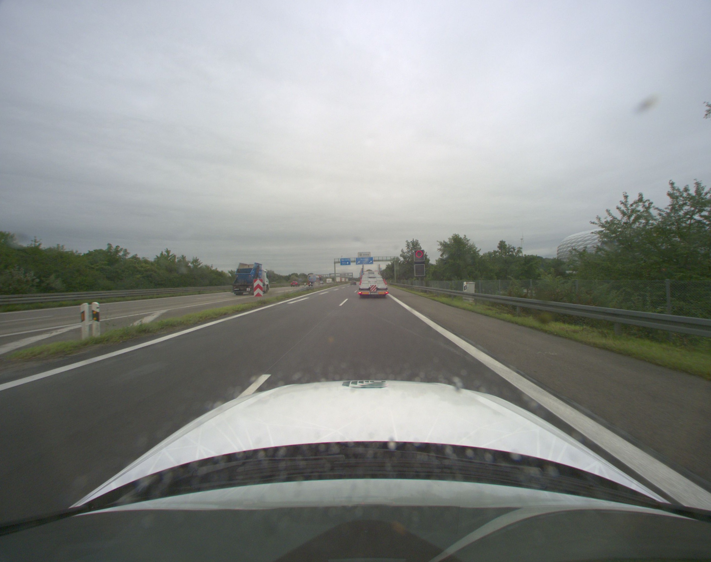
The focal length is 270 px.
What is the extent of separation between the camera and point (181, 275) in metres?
35.6

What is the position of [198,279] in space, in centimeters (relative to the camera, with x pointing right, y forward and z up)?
(-2389, 3929, -6)

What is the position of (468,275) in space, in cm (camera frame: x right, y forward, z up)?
(1933, 4752, 76)

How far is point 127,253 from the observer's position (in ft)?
106

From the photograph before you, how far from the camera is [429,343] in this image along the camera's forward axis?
6.46 metres

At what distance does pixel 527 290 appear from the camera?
12.9 meters

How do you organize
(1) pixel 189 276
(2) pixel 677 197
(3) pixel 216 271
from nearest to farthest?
(2) pixel 677 197 < (1) pixel 189 276 < (3) pixel 216 271

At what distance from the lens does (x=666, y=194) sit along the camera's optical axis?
11898 millimetres

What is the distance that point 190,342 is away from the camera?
700 centimetres

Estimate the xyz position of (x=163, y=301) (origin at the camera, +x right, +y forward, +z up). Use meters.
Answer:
(-16.53, 22.32, -1.82)

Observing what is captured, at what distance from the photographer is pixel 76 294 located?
63.2ft

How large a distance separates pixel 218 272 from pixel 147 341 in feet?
152

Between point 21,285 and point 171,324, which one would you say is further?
point 21,285

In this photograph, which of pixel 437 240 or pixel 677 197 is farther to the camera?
pixel 437 240

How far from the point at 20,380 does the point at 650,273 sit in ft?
66.3

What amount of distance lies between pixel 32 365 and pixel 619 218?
21164 mm

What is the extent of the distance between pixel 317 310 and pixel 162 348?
26.2 feet

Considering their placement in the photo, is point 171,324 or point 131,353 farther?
point 171,324

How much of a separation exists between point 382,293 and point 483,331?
14.2 metres

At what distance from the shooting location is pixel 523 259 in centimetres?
5796

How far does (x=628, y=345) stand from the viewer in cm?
558

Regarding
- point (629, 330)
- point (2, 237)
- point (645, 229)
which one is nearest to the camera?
point (629, 330)

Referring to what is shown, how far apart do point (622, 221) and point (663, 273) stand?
287cm
